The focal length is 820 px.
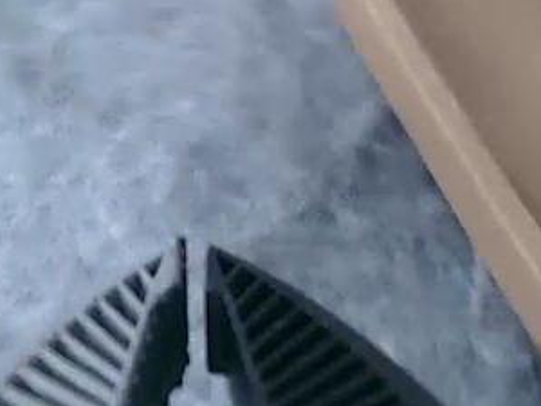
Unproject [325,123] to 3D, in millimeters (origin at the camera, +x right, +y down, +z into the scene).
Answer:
(12, -18, 183)

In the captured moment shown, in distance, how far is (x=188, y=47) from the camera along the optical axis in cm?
18.7

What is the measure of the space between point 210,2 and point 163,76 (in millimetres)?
21

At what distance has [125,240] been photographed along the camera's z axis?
18.3 centimetres

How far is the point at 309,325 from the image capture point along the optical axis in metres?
0.114

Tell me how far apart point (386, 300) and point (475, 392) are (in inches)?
1.02

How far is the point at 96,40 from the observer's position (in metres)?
0.188

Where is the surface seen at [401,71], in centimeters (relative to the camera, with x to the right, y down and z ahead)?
(2.4, -2.4, 14.7)

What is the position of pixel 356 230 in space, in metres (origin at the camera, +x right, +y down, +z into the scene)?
(0.019, 0.006, 0.181)

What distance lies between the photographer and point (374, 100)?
0.602 feet

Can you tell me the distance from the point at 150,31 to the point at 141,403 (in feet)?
0.353

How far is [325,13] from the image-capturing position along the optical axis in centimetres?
18.6

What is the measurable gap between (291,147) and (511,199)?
0.187 feet

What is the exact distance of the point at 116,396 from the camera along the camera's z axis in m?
0.094

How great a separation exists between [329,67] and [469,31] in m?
0.032

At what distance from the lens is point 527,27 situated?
17.9 centimetres

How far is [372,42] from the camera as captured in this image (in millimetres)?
155

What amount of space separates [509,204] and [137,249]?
82mm
